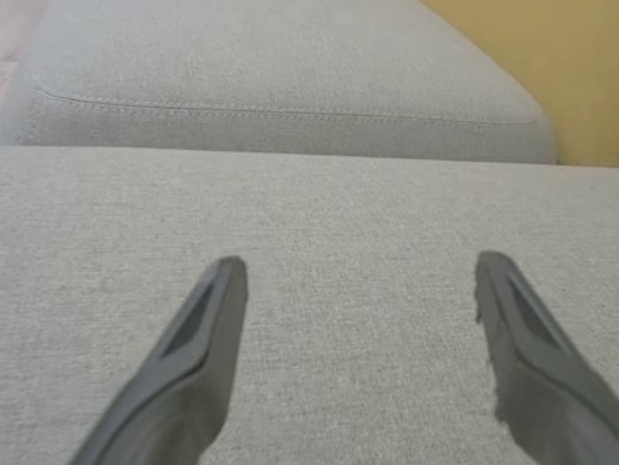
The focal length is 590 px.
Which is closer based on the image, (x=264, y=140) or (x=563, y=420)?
(x=563, y=420)

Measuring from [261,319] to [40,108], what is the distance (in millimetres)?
360

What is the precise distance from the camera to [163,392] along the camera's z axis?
0.080m

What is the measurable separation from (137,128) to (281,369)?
341 mm

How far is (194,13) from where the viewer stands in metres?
0.618

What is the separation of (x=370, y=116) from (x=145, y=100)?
20.0cm

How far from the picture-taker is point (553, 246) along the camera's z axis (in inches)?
12.02

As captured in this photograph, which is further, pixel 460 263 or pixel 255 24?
pixel 255 24

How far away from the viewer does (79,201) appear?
29.5 cm

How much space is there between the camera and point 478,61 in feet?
2.233

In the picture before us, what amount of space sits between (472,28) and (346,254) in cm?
70.1

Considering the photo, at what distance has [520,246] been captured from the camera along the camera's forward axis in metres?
0.301

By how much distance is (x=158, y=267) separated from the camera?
25.4 centimetres

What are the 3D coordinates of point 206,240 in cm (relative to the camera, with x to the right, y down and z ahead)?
(-4.7, 0.3, 27.5)

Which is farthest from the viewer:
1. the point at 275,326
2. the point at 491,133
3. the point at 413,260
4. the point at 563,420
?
the point at 491,133

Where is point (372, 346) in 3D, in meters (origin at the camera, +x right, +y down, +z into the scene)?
(0.025, 0.045, 0.228)

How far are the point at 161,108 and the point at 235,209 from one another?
0.776ft

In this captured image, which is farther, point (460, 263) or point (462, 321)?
point (460, 263)

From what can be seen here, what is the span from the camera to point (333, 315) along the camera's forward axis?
24.0 centimetres

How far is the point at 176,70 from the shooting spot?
0.528 meters

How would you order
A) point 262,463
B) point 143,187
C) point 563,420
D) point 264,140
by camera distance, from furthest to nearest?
point 264,140
point 143,187
point 262,463
point 563,420

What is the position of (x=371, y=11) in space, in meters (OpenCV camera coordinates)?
(0.079, -0.278, 0.725)

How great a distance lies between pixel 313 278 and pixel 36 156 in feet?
0.617
